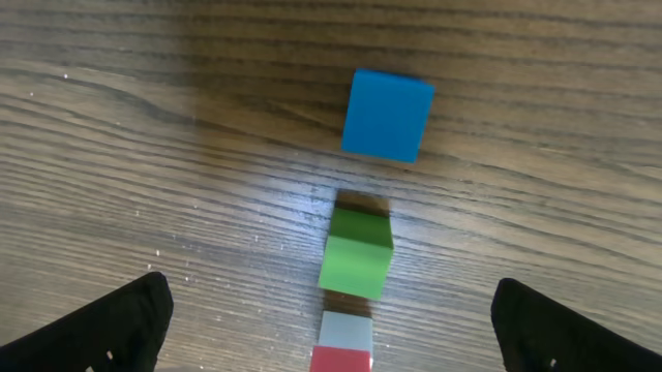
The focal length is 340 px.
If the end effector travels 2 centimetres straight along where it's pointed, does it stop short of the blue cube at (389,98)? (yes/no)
yes
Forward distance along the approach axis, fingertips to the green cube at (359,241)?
approx. 3.2 centimetres
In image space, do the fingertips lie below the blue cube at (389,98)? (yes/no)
yes
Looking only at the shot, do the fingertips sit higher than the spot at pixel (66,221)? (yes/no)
no
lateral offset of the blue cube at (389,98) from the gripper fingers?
1.6 centimetres to the right
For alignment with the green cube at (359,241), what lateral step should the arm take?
0.8 centimetres to the right
